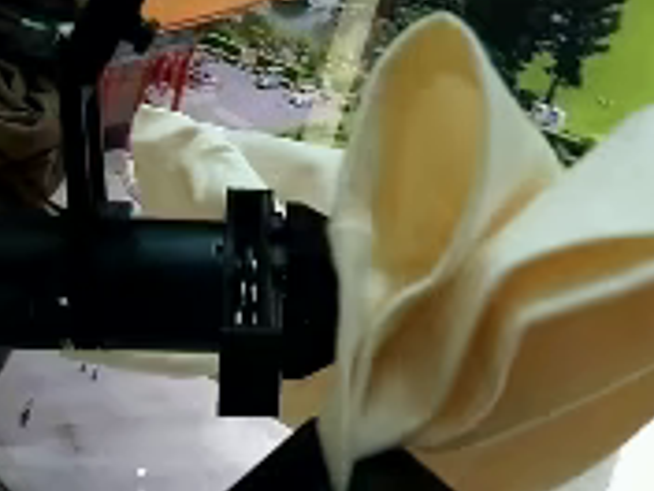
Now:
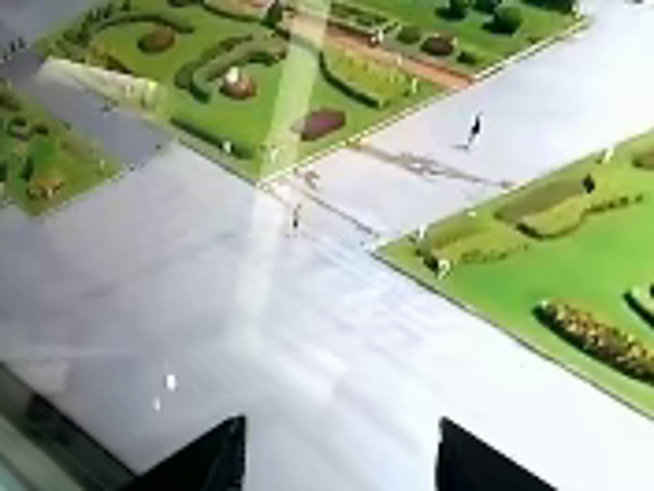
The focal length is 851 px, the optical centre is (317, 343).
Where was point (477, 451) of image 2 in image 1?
on the gripper
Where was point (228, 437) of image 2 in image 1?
on the gripper
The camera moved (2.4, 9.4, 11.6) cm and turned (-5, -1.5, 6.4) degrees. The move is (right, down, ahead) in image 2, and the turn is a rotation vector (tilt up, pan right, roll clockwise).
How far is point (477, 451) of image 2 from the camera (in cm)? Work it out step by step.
In image 1: it moves with the camera, so can't triangulate
Depth by eye ≈ 14.7 cm
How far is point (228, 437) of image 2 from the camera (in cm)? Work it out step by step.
In image 1: it moves with the camera, so can't triangulate
Depth by eye ≈ 15.3 cm
